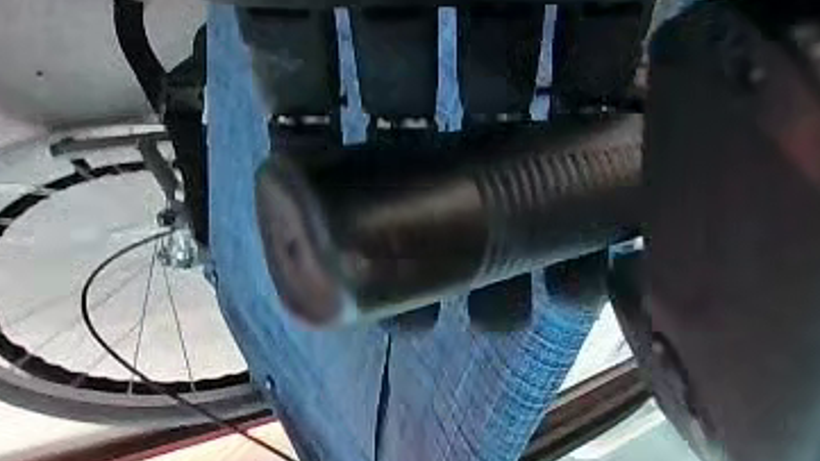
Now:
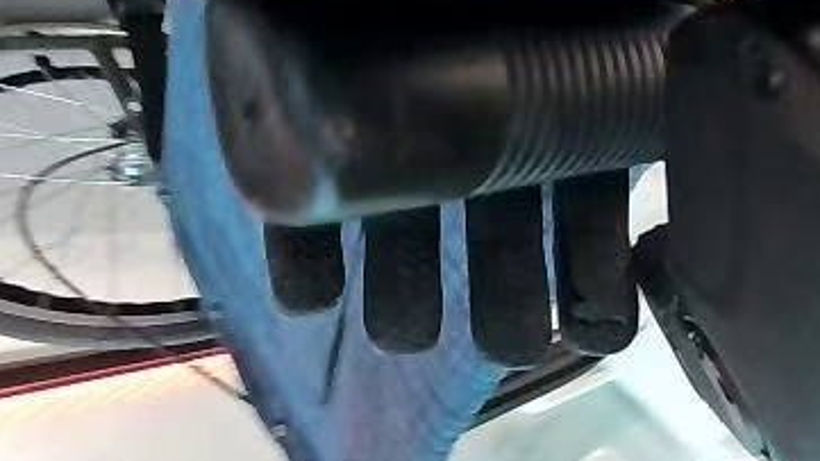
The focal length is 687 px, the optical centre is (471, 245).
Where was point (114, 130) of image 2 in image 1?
[162, 219]
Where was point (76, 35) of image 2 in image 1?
[122, 135]
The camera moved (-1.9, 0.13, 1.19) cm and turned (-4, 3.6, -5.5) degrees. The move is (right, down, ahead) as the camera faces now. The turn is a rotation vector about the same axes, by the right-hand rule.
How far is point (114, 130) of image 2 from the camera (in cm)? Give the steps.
Same point in image 1: (162, 219)
Lens distortion: small
Without the rotation = (162, 219) rotated by (4, -3.6, 5.5) degrees = (113, 136)
Parallax in y = 136 − 130 = 6 px, too small to triangulate
Depth by eye ≈ 87.9 cm
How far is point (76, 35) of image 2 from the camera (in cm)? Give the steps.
Same point in image 1: (122, 135)
Lens distortion: small
Without the rotation = (122, 135) rotated by (4, -3.6, 5.5) degrees = (75, 43)
Parallax in y = 43 − 35 = 8 px, too small to triangulate
Depth by eye ≈ 75.4 cm
